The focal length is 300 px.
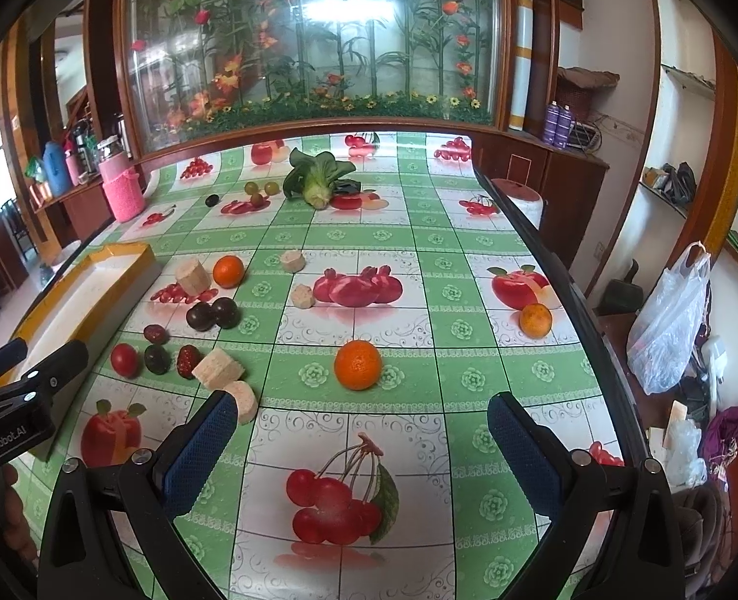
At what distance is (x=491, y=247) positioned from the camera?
0.357m

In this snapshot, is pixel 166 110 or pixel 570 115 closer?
pixel 570 115

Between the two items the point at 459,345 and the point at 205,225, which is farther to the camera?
the point at 205,225

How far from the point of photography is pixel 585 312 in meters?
0.264

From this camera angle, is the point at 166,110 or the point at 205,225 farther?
the point at 166,110

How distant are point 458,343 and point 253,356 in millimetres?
174

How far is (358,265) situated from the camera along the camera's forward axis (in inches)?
12.79

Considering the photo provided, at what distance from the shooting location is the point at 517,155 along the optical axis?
1.143m

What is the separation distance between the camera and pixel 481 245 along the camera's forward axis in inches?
14.13

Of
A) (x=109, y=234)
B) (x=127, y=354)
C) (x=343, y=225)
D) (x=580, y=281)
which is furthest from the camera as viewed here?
(x=580, y=281)

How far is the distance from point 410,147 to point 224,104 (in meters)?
1.070

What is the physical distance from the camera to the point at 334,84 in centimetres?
106.0

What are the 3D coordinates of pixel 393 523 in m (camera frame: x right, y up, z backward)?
(0.016, -0.134, -0.143)

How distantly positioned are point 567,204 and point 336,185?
1.315 m

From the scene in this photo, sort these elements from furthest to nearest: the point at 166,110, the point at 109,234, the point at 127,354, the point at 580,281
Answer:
1. the point at 580,281
2. the point at 166,110
3. the point at 109,234
4. the point at 127,354

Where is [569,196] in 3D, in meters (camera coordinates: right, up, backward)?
(0.985, 0.511, -1.160)

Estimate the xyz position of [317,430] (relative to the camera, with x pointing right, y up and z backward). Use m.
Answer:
(-0.035, -0.089, -0.189)

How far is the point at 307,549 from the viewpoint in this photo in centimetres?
12.9

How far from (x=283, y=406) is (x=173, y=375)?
0.110m

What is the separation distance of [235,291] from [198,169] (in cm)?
47.5

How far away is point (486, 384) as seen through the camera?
0.215 metres

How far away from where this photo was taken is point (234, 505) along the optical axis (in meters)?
0.144
